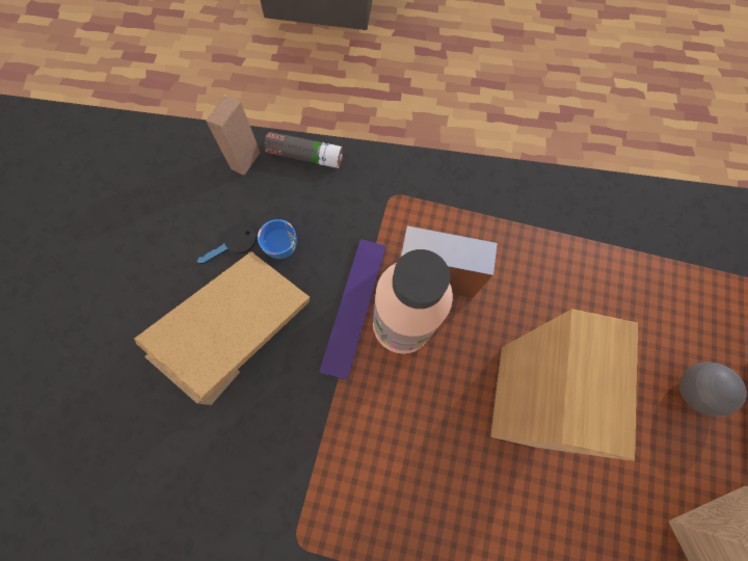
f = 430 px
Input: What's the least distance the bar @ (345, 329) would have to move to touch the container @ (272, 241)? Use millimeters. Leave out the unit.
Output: 49
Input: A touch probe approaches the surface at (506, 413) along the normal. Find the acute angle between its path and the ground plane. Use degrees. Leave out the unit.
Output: 0
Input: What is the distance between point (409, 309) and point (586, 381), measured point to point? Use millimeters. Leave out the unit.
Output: 94
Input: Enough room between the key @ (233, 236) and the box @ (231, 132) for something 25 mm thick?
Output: yep
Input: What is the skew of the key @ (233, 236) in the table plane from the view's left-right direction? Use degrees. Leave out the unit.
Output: 51
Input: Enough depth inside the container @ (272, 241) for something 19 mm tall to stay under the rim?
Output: nope
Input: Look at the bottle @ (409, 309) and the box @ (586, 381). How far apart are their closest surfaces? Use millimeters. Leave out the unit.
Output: 55
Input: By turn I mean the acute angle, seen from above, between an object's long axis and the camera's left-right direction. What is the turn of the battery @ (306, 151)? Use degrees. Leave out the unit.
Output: 13
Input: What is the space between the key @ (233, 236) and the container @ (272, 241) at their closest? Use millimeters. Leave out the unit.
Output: 7
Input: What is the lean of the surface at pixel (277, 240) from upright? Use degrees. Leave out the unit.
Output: 90
